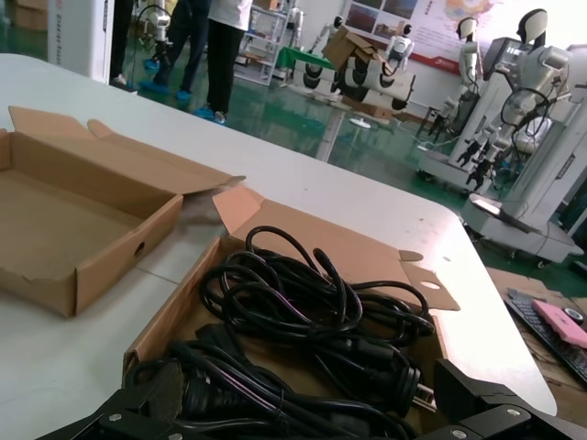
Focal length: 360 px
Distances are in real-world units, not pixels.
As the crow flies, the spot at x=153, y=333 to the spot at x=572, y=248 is 2.572 metres.
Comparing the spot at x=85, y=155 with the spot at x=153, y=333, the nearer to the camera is the spot at x=153, y=333.
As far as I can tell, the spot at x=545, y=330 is 0.915 metres from the camera.
